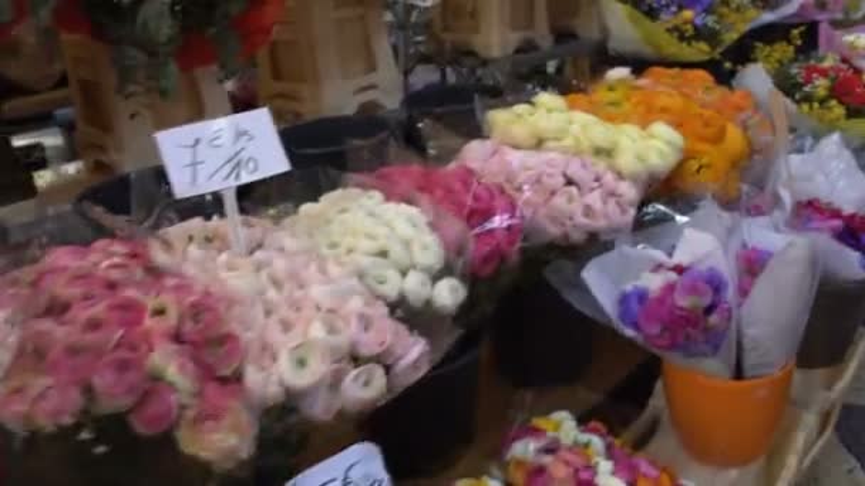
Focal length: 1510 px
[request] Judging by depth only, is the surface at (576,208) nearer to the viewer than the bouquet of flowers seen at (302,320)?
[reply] No.
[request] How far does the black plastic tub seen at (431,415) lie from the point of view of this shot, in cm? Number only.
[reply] 175.6
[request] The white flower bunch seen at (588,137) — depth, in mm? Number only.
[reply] 1967
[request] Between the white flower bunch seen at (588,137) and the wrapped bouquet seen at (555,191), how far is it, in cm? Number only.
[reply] 14.5
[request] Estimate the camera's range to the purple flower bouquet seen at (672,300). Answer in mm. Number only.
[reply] 1773
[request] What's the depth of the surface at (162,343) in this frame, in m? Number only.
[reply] 1.394
